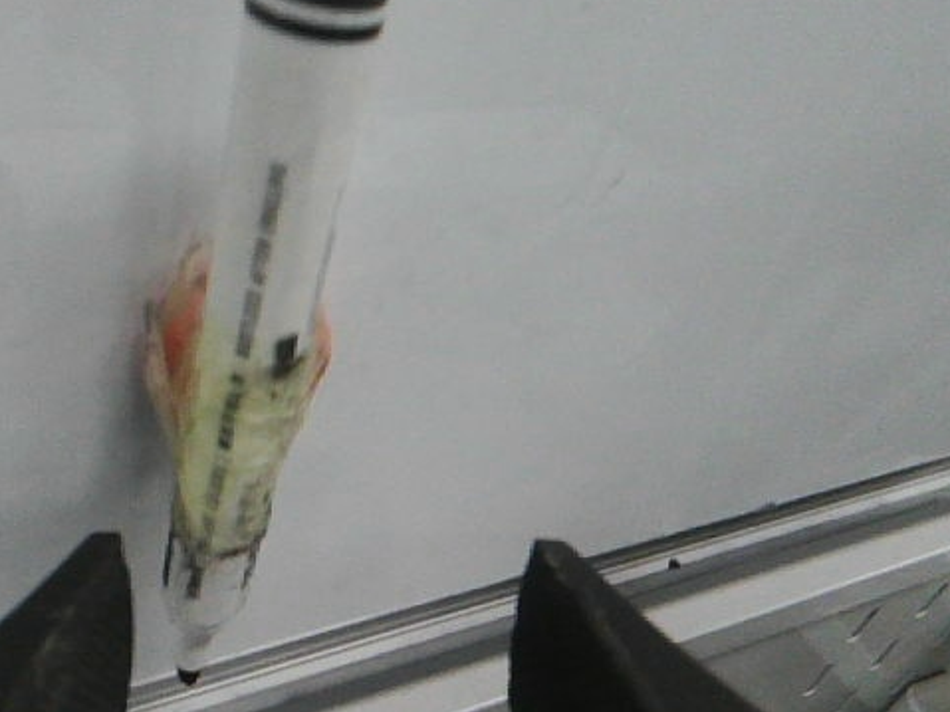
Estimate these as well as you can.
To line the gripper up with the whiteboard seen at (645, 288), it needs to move 6.4 cm right.
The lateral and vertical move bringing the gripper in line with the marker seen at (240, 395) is 1.2 cm left and 1.4 cm up.
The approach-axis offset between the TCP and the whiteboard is 8.9 cm.
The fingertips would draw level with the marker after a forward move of 2.9 cm.
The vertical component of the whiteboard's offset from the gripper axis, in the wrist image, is 1.0 cm up.
